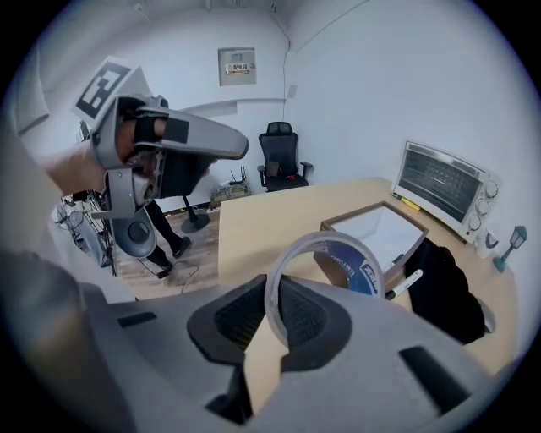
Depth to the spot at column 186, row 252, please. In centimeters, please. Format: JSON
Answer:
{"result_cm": 122.0}
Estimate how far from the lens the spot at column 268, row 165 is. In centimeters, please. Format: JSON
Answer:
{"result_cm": 162.1}
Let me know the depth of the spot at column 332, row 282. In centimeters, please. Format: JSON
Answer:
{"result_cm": 19.7}
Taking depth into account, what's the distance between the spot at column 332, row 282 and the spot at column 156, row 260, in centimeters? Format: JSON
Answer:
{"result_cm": 142.1}
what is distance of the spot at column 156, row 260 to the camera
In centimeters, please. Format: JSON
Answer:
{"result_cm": 91.4}
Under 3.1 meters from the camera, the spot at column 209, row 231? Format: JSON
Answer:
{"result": true}
